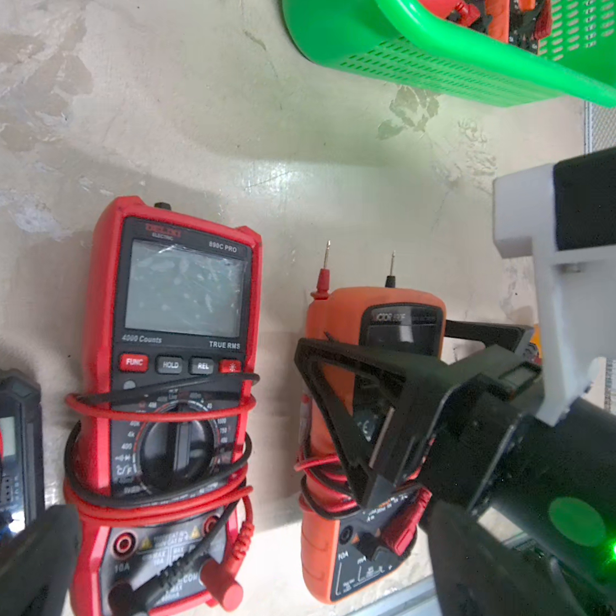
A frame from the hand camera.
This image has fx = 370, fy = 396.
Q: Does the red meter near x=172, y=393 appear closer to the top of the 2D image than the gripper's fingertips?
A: Yes.
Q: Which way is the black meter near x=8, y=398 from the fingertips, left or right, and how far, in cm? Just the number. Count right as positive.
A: -10.2
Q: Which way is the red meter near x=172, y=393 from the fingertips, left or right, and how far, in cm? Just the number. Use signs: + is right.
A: -3.7
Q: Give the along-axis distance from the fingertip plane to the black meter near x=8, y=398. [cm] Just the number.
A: 5.9
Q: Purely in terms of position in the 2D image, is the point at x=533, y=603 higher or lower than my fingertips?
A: Lower.
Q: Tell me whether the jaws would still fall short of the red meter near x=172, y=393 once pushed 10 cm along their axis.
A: No.
